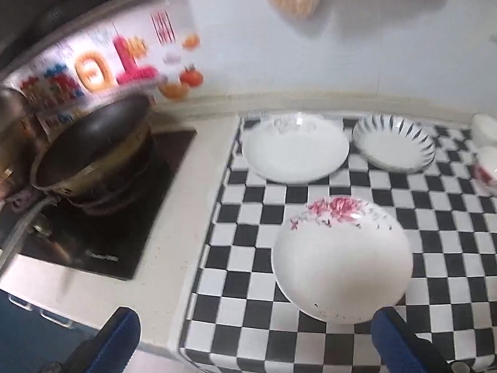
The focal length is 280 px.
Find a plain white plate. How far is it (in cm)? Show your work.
Location: (295, 152)
Opposite edges: (242, 151), (349, 145)
Span in the image = √((349 - 242)² + (151 - 145)²) = 107 px
Physical span ≈ 21.8 cm
Distance from the camera = focal length · physical span / span in the image = 280 · 21.8 / 107 = 57.0 cm
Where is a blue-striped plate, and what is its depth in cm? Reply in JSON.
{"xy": [393, 142], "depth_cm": 52.2}
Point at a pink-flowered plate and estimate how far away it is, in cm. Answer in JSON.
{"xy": [341, 259], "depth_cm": 39.6}
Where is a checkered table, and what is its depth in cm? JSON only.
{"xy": [482, 281], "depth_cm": 32.8}
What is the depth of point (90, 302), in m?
0.419
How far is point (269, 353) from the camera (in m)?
0.337
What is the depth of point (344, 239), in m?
0.414
